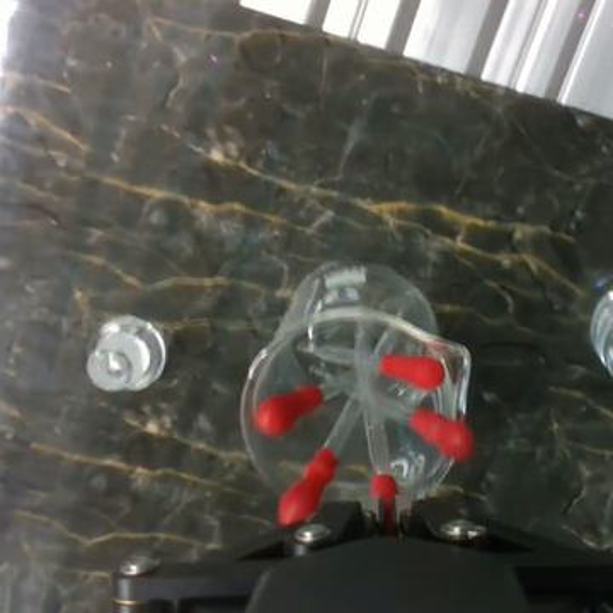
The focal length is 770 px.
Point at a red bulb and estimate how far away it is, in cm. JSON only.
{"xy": [416, 368], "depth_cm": 29.9}
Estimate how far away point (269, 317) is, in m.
0.40
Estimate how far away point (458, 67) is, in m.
0.37
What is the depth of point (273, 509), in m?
0.42
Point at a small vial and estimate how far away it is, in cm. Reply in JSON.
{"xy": [125, 366], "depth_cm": 38.8}
